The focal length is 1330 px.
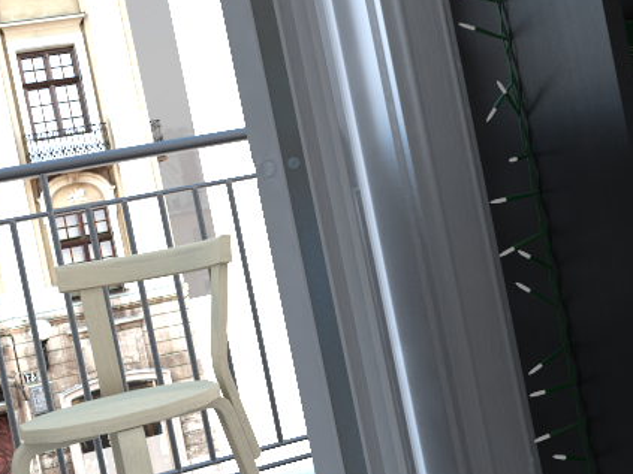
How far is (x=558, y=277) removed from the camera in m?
1.41

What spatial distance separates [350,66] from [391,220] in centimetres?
20

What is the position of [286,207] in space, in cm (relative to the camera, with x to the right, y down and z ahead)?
(-2, -3, 111)

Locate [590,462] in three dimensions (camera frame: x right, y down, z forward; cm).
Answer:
(30, 25, 143)

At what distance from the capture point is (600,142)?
1274 mm

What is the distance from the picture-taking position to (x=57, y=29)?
23.8 metres

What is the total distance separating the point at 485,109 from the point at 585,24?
0.87 feet

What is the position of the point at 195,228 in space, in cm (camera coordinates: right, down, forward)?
(-401, -31, 4504)

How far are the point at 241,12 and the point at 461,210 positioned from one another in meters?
0.53

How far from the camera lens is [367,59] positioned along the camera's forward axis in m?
1.59

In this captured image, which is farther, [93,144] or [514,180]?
[93,144]

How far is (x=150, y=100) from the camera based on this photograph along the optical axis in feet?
147

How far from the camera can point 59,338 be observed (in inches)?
925

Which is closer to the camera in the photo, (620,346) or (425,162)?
(620,346)

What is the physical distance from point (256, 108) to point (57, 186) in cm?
2300

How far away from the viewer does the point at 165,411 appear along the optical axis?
96.4 inches

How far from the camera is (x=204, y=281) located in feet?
148

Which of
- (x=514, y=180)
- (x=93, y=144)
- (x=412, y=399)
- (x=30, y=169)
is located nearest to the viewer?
(x=514, y=180)

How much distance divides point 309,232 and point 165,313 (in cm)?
2313

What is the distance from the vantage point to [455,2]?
1527mm

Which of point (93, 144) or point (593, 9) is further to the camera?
point (93, 144)

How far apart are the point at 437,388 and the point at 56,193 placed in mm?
22589

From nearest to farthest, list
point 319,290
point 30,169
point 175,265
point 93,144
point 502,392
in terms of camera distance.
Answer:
1. point 319,290
2. point 502,392
3. point 175,265
4. point 30,169
5. point 93,144
